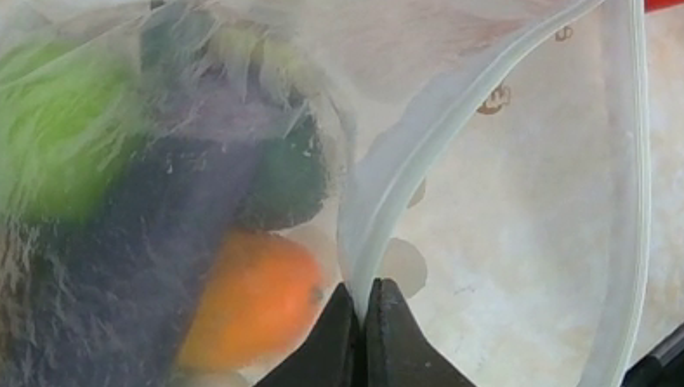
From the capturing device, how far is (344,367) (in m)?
0.100

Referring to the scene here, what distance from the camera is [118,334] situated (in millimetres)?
232

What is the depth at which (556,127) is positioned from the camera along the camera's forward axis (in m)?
0.483

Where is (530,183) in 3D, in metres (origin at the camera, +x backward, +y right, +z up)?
(-0.470, 0.119, 0.007)

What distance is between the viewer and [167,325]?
235mm

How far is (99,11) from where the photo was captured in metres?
0.357

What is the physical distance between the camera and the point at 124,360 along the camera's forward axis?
232 mm

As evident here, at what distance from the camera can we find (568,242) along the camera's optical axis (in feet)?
1.570

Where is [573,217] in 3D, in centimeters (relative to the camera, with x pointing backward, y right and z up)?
(-48.2, 15.1, -1.6)

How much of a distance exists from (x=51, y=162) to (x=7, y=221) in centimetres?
3.1

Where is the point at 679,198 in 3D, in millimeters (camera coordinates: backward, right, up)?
(-538, 247, -4)

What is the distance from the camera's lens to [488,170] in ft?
1.498

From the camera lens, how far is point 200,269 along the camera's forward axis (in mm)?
236
